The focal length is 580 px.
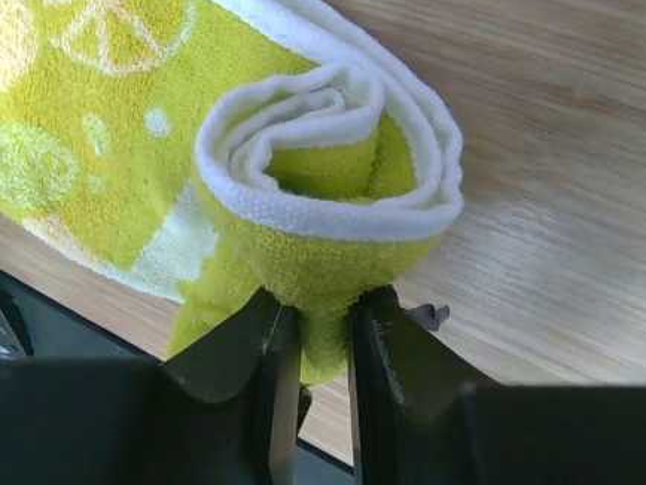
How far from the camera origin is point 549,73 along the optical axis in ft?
0.336

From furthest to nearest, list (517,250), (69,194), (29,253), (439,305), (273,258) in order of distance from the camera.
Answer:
(29,253) → (69,194) → (439,305) → (517,250) → (273,258)

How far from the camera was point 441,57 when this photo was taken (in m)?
0.111

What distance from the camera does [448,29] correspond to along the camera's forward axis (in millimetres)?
106

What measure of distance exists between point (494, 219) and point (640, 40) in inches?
2.00

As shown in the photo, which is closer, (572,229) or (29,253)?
(572,229)

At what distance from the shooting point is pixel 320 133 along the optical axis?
0.375ft

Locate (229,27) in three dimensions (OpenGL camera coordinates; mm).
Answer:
(-20, 46, -123)

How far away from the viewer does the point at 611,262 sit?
0.124m

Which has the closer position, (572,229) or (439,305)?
(572,229)

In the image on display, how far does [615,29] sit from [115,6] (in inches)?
4.26

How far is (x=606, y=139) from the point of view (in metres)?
0.106

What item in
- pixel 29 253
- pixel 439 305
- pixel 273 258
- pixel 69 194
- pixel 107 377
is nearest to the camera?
pixel 107 377

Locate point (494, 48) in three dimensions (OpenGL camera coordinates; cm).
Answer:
(3.2, 3.6, -10.4)

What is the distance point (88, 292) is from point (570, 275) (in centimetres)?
23.1

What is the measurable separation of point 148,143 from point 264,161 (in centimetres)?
6.1

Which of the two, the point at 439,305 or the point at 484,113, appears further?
the point at 439,305

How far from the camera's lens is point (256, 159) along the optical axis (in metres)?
0.112

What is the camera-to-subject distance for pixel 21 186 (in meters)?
0.192

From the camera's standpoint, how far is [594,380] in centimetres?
15.1

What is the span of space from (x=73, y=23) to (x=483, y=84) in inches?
4.01

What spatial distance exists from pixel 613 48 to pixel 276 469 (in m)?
0.084

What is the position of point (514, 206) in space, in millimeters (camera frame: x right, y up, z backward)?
(42, 8, -126)
